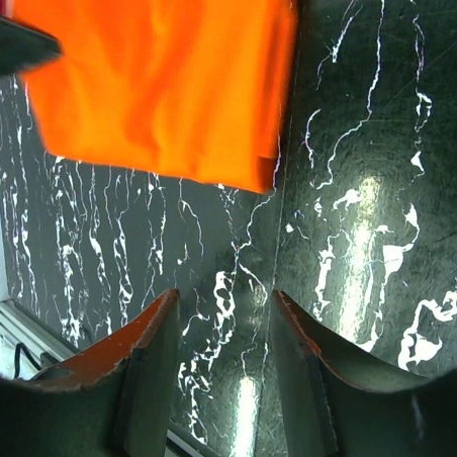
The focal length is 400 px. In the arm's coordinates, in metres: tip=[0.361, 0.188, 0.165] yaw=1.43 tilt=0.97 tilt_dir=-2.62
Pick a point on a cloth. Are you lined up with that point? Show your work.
Cloth: pixel (162, 86)
Spot straight below the gripper: (379, 246)
Gap right in the picture ≈ -0.161 m
Gap up in the picture ≈ 0.118 m
Picture right, in the arm's axes = (cos(yaw), sin(yaw)) = (cos(1.43), sin(1.43)) = (0.140, 0.990)
Picture up, in the arm's axes = (-sin(yaw), cos(yaw)) = (-0.990, 0.140)
Move = gap right · picture right + gap up · picture up = -0.161 · (0.140, 0.990) + 0.118 · (-0.990, 0.140) = (-0.139, -0.143) m
Target = tip + move = (0.361, 0.188) + (-0.139, -0.143) = (0.222, 0.045) m
Distance to move = √((-0.139)² + (-0.143)²) = 0.199 m
Lined up (within 0.02 m)? 0.199 ≥ 0.02, so no
